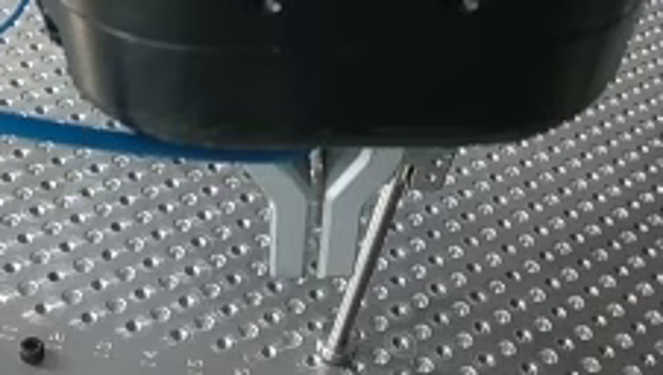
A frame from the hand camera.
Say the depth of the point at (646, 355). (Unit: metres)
Approximately 0.443 m.
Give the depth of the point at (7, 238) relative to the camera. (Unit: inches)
About 15.9 in from the camera.
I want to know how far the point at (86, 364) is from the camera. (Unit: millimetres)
Depth: 362 mm.
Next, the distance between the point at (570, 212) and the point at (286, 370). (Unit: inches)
8.4 in
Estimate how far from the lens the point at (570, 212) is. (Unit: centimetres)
I'd estimate 51.8 cm.
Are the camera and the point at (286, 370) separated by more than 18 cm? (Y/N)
Y
